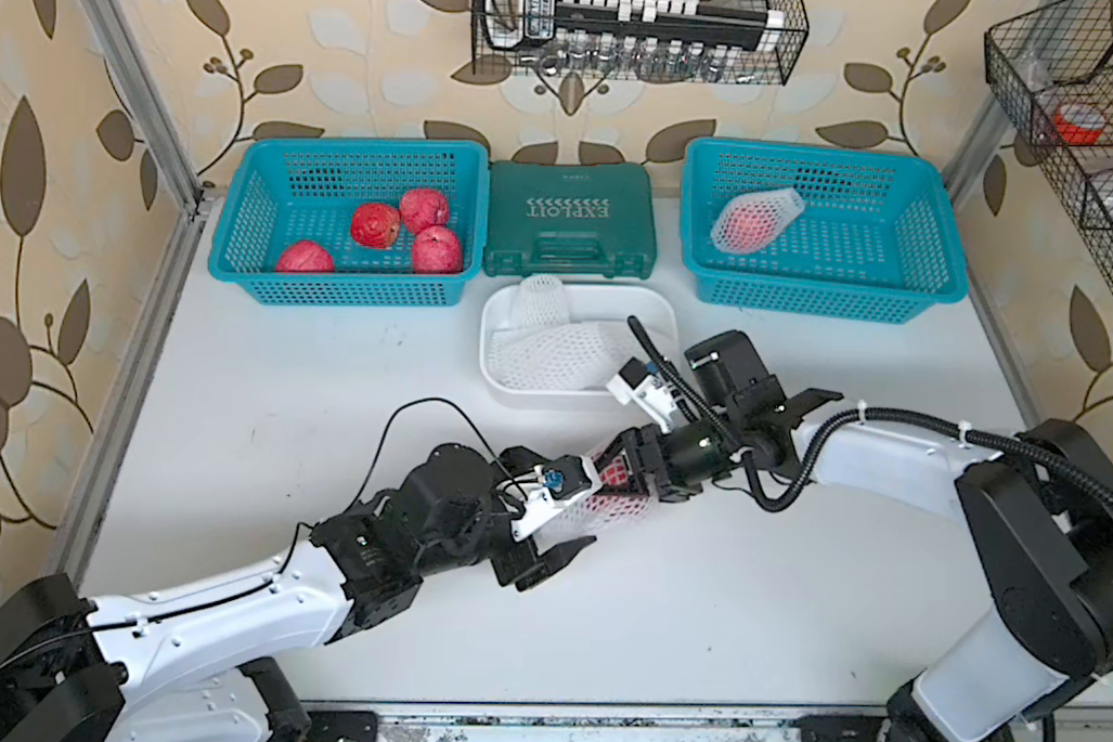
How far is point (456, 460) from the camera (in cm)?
64.0
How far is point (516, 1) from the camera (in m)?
0.855
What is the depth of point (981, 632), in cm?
55.4
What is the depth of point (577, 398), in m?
0.927
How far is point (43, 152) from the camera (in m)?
0.920
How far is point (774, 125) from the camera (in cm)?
117.0
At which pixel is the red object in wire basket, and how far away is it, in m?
(1079, 125), 0.822 m
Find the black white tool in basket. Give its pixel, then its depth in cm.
(591, 22), 84.8 cm
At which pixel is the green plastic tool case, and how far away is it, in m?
(543, 219), 1.140 m
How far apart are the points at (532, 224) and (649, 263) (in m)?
0.173
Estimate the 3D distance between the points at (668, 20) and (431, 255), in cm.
43.6
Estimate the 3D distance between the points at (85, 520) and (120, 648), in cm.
58.2
